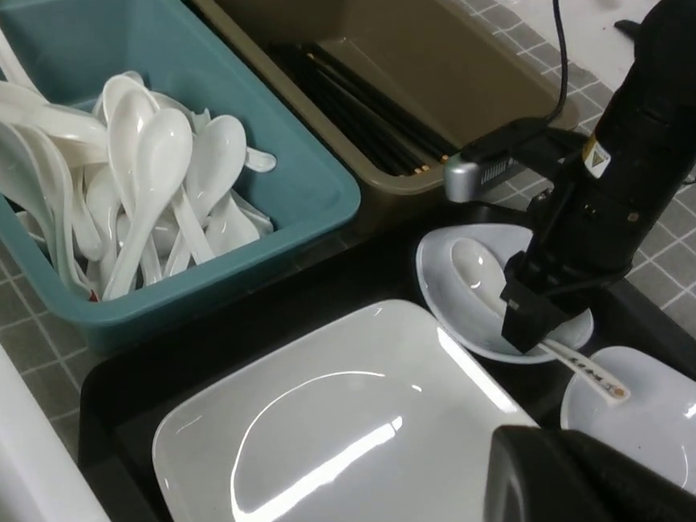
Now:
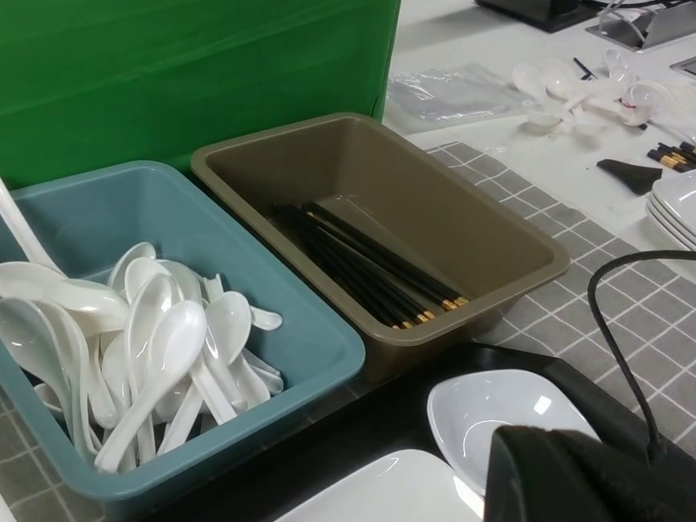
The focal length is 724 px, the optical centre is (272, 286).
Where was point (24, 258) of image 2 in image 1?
[3, 78]
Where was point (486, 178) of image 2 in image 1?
[499, 30]
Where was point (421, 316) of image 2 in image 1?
[418, 169]
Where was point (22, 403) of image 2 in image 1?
[4, 230]
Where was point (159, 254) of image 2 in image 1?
[147, 85]
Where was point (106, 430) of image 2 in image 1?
[91, 262]
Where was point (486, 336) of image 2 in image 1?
[484, 195]
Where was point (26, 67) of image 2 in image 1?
out of view
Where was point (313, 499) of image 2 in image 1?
[297, 342]
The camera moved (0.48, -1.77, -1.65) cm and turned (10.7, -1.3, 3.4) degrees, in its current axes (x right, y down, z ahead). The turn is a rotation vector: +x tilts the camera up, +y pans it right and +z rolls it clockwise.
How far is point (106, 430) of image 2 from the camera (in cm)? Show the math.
Match in image 1: (91, 262)
Lens distortion: small
Corrected for the turn = (91, 262) rotated by (-10.7, 1.3, -3.4) degrees = (109, 408)
Shift in y = 408 − 430 = -22 px
Pixels from centre = 408 − 286 = 122 px
Depth = (focal length × move down − pixels from centre × move ahead) / shift = (724 × (-1.77) − 122 × (-1.65)) / (-22) = (-1281.48 − (-201.3)) / (-22) = -1080.18 / (-22) = 49.1 cm
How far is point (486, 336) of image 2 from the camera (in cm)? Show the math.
Match in image 1: (484, 195)
Lens distortion: small
Corrected for the turn = (484, 195) rotated by (-10.7, 1.3, -3.4) degrees = (499, 318)
Shift in y = 318 − 336 = -18 px
Pixels from centre = 318 − 286 = 32 px
Depth = (focal length × move down − pixels from centre × move ahead) / shift = (724 × (-1.77) − 32 × (-1.65)) / (-18) = (-1281.48 − (-52.8)) / (-18) = -1228.68 / (-18) = 68.3 cm
